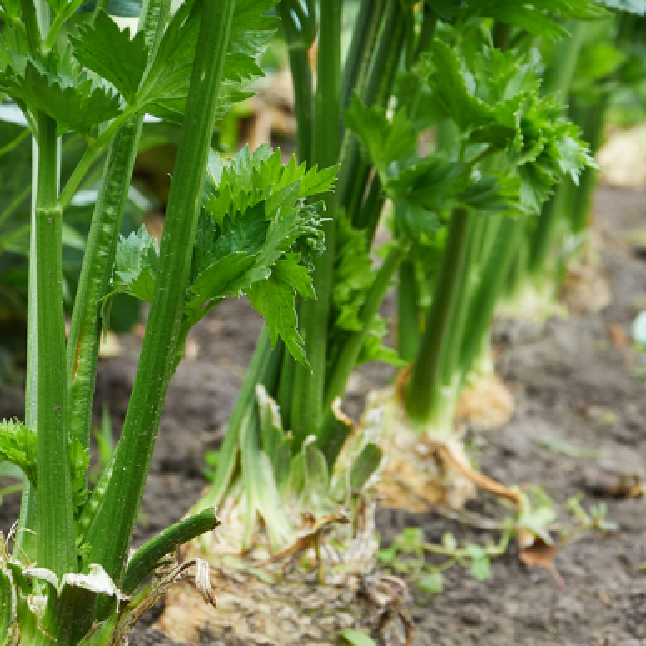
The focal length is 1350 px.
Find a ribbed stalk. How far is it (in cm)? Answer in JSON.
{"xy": [112, 215], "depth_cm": 48.2}
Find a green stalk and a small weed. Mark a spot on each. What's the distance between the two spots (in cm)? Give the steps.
Green stalk: pixel (30, 388), depth ≈ 48.2 cm
Small weed: pixel (483, 555), depth ≈ 87.8 cm
Difference across the image ≈ 25.8 cm
Depth difference = 87.8 - 48.2 = 39.6 cm
Straight-line distance = sqrt(difference across the image^2 + depth difference^2) = sqrt(25.8^2 + 39.6^2) = 47.3 cm
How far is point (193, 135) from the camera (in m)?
0.441
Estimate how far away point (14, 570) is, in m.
0.464
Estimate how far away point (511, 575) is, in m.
0.867
